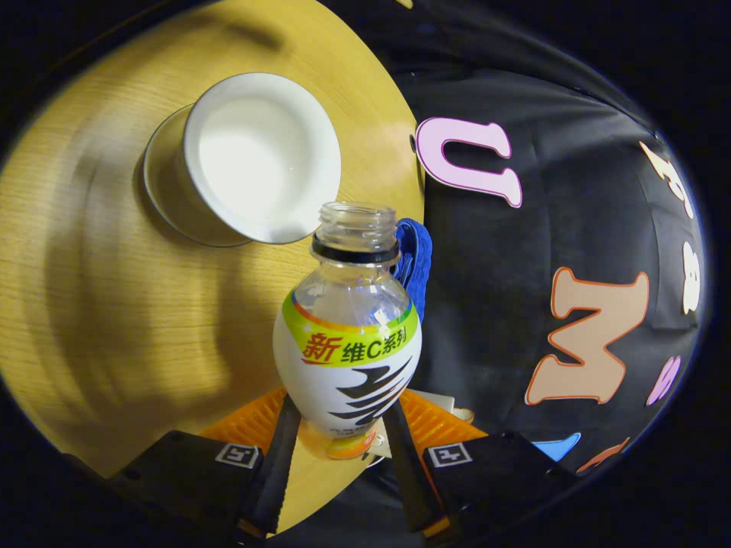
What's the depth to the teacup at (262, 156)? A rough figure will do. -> 12 cm
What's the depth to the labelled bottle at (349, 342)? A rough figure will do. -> 7 cm
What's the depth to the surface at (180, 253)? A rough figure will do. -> 11 cm
